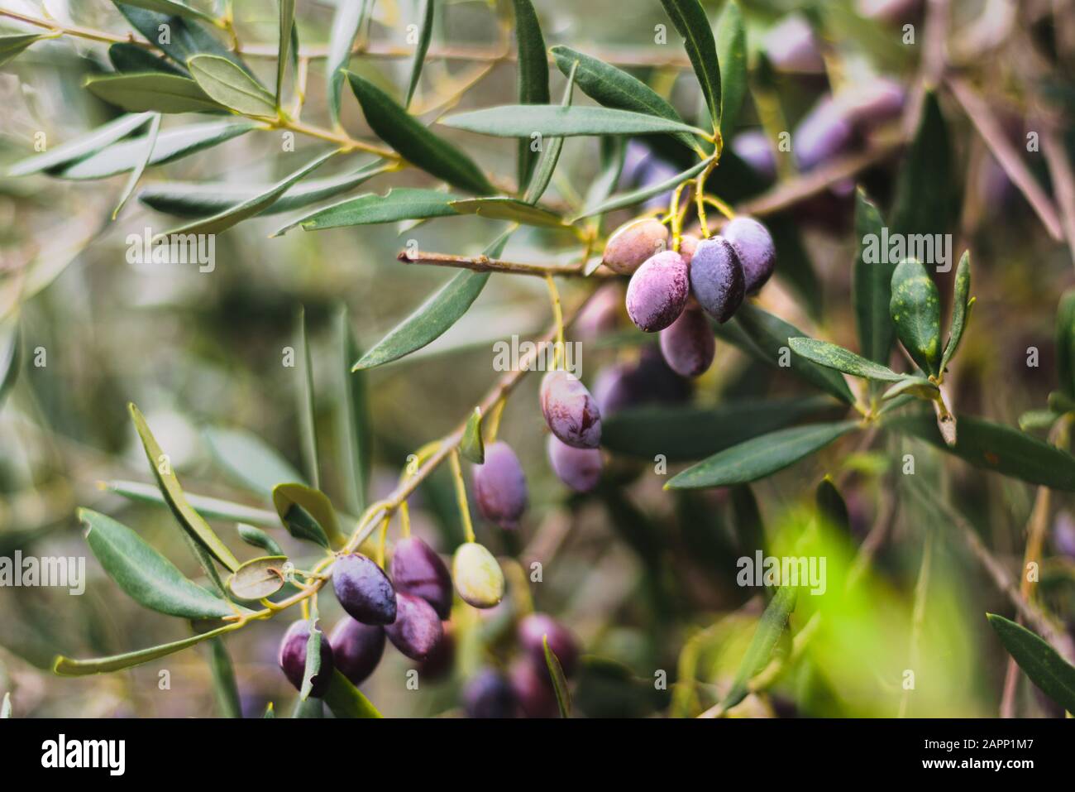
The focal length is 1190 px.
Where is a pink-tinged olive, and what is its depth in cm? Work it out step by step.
Position in the image: (717, 278)
Opposite edges: (712, 237), (723, 321)
Size in pixels = √((723 − 712)² + (321 − 237)²) = 85 px
True size ≈ 1.8 cm
Distance from the camera = focal length × true size / size in pixels = 1190 × 1.8 / 85 = 25.2 cm
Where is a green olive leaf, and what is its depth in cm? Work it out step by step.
Position in the image: (917, 314)
Opposite edges: (906, 258), (929, 373)
Size in pixels = √((929 − 906)² + (373 − 258)²) = 117 px
True size ≈ 2.5 cm
Distance from the camera = focal length × true size / size in pixels = 1190 × 2.5 / 117 = 25.4 cm
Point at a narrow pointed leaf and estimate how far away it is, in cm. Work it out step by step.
Position in the image: (759, 455)
Opposite edges: (666, 487), (856, 423)
Size in pixels = √((856 − 666)² + (487 − 423)²) = 200 px
True size ≈ 4.7 cm
Distance from the camera = focal length × true size / size in pixels = 1190 × 4.7 / 200 = 28.0 cm
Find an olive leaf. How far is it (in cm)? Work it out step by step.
Position in the image: (161, 150)
Opposite edges: (60, 173), (254, 124)
Size in pixels = √((254 − 60)² + (173 − 124)²) = 200 px
True size ≈ 4.9 cm
Distance from the camera = focal length × true size / size in pixels = 1190 × 4.9 / 200 = 29.2 cm
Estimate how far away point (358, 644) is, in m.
0.285
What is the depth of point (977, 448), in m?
0.280
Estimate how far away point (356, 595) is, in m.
0.262
